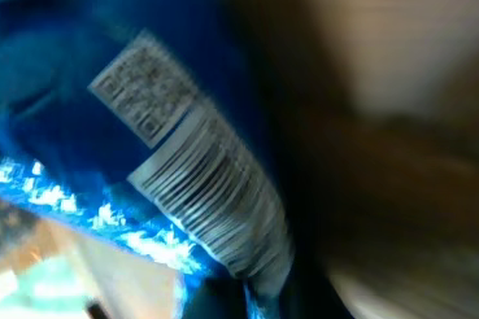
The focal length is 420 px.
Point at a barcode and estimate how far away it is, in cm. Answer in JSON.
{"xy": [201, 178], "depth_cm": 6.5}
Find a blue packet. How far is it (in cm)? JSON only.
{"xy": [104, 112], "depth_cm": 6.4}
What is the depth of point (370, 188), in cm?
7.1
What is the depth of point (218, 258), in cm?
6.8
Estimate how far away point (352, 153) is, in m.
0.07
